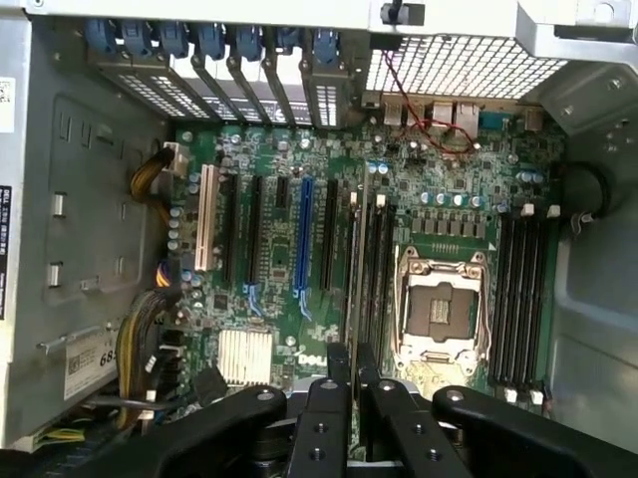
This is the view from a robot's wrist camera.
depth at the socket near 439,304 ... 321 mm
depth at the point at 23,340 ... 194 mm
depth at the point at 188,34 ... 208 mm
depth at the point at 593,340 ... 270 mm
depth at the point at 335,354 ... 140 mm
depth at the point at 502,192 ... 320 mm
